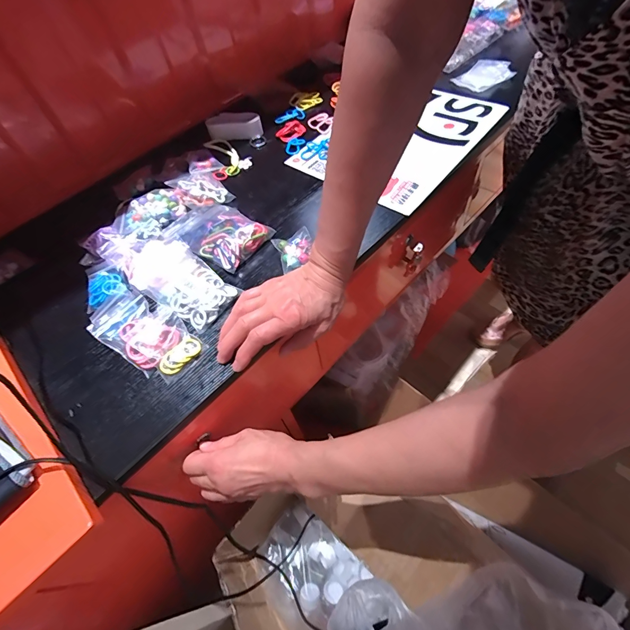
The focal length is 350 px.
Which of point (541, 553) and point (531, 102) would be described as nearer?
point (531, 102)

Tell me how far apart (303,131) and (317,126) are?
2.6 cm

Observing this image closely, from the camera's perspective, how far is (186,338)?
415 millimetres

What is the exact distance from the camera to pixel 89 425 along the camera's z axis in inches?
14.68

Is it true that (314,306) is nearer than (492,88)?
Yes

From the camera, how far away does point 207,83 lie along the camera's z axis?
0.733 metres

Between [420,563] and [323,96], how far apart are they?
80.4cm

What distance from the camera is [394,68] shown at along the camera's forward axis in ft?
0.860

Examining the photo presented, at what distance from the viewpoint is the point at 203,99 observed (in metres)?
0.711

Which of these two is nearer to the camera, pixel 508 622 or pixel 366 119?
pixel 366 119

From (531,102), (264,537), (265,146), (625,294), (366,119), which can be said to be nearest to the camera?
(625,294)

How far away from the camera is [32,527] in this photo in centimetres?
32.2

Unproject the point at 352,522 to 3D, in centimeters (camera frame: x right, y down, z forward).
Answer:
(5.5, 30.1, 50.8)

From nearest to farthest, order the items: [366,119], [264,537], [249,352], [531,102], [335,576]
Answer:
[366,119] < [249,352] < [531,102] < [335,576] < [264,537]

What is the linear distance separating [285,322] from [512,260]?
480 mm

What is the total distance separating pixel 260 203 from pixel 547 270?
0.452 metres

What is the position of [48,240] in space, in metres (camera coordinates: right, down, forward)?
(-0.420, -0.117, 0.552)

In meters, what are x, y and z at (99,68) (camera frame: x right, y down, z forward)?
(-0.497, -0.569, 0.809)

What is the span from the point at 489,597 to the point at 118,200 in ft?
2.484

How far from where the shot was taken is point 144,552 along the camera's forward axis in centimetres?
45.1

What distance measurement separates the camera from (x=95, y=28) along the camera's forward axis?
2.327 feet

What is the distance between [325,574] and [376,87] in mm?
606

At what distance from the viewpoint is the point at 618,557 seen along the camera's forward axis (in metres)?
0.569
